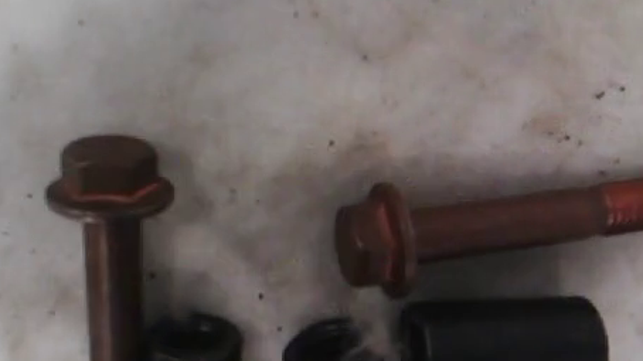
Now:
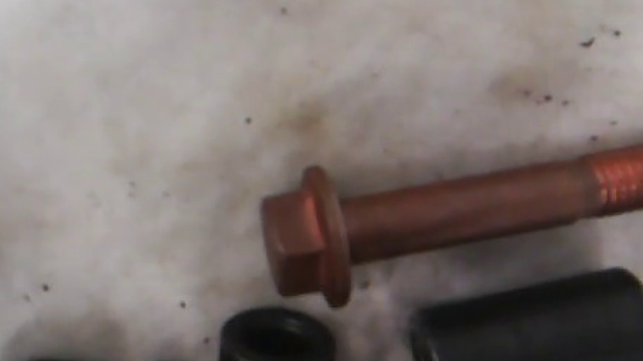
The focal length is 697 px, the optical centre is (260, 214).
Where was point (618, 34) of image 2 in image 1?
[623, 90]
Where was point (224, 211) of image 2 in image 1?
[302, 218]
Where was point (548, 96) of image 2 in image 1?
[567, 137]
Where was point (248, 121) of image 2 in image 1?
[331, 143]
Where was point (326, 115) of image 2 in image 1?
[391, 142]
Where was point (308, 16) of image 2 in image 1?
[383, 62]
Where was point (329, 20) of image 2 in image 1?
[400, 67]
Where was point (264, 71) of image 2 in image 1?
[345, 104]
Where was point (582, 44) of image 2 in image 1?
[595, 96]
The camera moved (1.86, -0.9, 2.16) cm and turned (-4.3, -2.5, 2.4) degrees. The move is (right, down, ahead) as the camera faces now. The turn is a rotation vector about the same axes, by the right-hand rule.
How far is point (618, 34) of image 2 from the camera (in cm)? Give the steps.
Match in image 1: (623, 90)
Lens distortion: small
With the camera's turn undone = (623, 90) rotated by (4.3, 2.5, -2.4) degrees = (662, 15)
Parallax in x = 662 - 618 = 44 px
Pixels from centre = 662 - 260 = 402 px
Depth = (focal length * move right - pixels from centre * move ahead) / parallax = (697 * 1.86 - 402 * 2.16) / 44 = (1296.42 - 868.32) / 44 = 428.1 / 44 = 9.7 cm
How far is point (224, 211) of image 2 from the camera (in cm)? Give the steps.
Match in image 1: (302, 218)
Lens distortion: small
With the camera's turn undone = (302, 218) rotated by (4.3, 2.5, -2.4) degrees = (332, 163)
Parallax in x = 332 - 224 = 108 px
Pixels from centre = 332 - 260 = 72 px
Depth = (focal length * move right - pixels from centre * move ahead) / parallax = (697 * 1.86 - 72 * 2.16) / 108 = (1296.42 - 155.52) / 108 = 1140.9 / 108 = 10.6 cm
